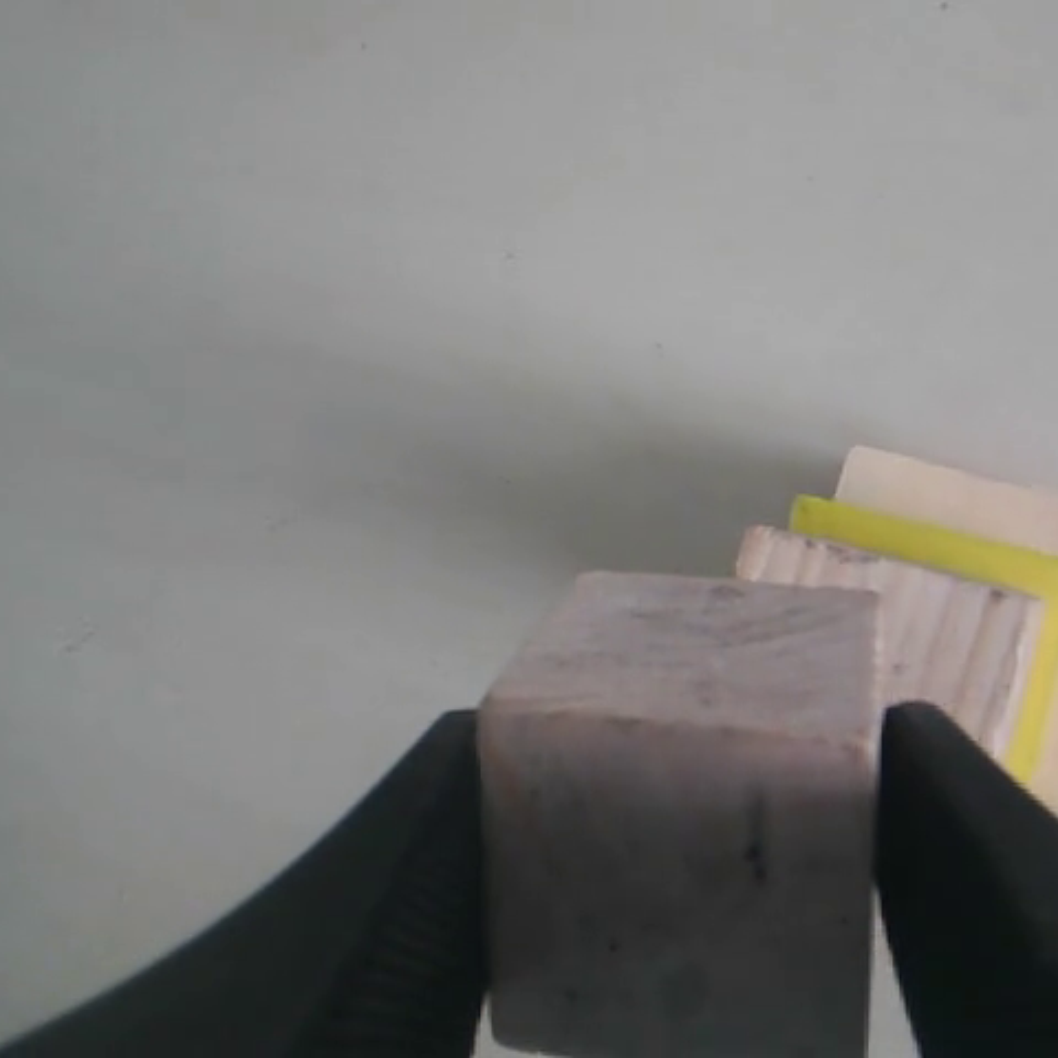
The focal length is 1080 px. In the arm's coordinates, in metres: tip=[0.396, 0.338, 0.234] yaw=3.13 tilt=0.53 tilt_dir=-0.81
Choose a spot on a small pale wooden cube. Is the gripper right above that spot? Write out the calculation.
Small pale wooden cube: pixel (682, 728)
Where the gripper would land: (689, 792)
Error right in the image: about 0.008 m
Error up in the image: about 0.011 m
Image right, in the arm's axes = (cos(yaw), sin(yaw)) = (cos(3.13), sin(3.13)) = (-1.000, 0.012)
Image up, in the arm's axes = (-sin(yaw), cos(yaw)) = (-0.012, -1.000)
Move = error right * image right + error up * image up = 0.008 * (-1.000, 0.012) + 0.011 * (-0.012, -1.000) = (-0.008, -0.011) m
Target = tip + move = (0.396, 0.338) + (-0.008, -0.011) = (0.388, 0.327) m
Length of the move = sqrt((-0.008)^2 + (-0.011)^2) = 0.014 m
Lined up (within 0.02 m)? 0.014 < 0.02, so yes
